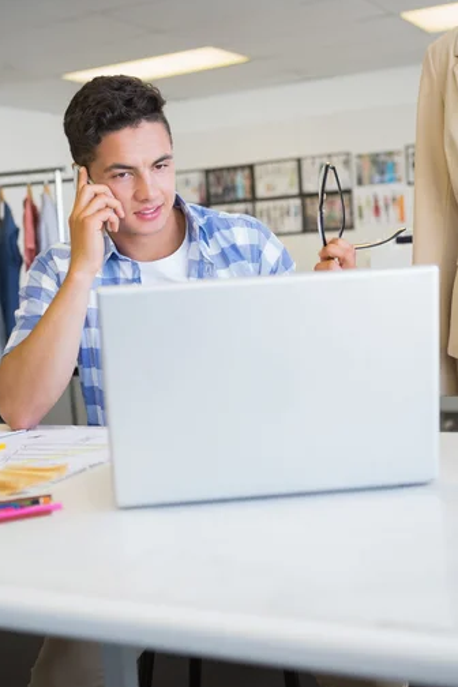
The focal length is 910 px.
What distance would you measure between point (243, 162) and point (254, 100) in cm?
56

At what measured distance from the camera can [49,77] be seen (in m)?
6.51

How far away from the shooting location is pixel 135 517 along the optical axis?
83cm

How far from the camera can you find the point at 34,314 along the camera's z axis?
1641mm

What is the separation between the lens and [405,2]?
16.9 ft

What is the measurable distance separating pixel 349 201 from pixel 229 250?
6239mm

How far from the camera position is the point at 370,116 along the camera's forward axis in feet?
25.3

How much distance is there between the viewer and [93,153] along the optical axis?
166 cm

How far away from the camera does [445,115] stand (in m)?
1.81

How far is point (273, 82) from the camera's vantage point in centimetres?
773

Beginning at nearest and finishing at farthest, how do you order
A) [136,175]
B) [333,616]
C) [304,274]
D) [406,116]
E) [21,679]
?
[333,616] → [304,274] → [136,175] → [21,679] → [406,116]

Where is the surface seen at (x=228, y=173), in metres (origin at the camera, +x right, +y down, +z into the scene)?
(-0.01, -1.56, 8.41)

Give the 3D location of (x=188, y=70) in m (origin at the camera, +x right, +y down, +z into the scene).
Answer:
(-0.30, -2.05, 6.84)

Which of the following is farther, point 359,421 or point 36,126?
point 36,126

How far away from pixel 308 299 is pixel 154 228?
86 centimetres

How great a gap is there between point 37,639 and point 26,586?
1.76m

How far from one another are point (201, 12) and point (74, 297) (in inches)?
159

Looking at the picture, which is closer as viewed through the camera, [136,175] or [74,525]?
[74,525]

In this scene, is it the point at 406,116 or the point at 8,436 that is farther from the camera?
the point at 406,116

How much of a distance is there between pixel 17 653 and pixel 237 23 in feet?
13.4

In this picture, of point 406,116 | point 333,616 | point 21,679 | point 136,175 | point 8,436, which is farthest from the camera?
point 406,116

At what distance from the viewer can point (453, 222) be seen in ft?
6.24

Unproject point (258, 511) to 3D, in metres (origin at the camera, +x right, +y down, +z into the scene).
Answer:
(0.03, 0.15, 0.83)
